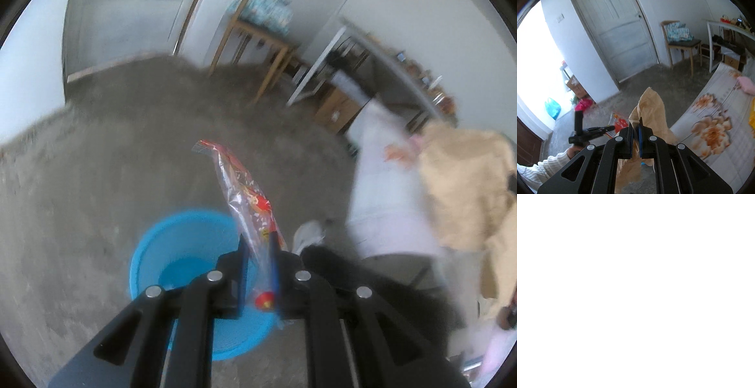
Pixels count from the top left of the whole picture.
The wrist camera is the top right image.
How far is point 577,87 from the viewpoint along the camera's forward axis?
4.411 ft

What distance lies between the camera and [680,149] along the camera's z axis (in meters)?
0.062

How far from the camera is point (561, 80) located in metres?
1.701

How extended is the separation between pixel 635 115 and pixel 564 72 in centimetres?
235.0

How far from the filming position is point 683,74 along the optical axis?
1.084 metres

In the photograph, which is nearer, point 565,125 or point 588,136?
point 588,136

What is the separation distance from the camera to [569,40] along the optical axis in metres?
0.676

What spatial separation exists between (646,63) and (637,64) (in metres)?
0.180

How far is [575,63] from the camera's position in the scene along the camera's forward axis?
87.2cm

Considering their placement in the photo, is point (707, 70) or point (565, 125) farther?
point (565, 125)

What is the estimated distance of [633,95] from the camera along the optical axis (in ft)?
3.746

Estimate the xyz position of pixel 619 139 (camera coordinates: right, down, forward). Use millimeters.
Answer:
(-14, 37, 79)

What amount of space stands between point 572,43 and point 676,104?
1.321 m

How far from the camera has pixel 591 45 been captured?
32.65 inches

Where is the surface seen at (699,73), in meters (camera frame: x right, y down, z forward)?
(0.899, -0.360, 0.988)

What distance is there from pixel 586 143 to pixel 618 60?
4.265ft

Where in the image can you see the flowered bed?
[717, 119]

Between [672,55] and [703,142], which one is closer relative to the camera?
[703,142]
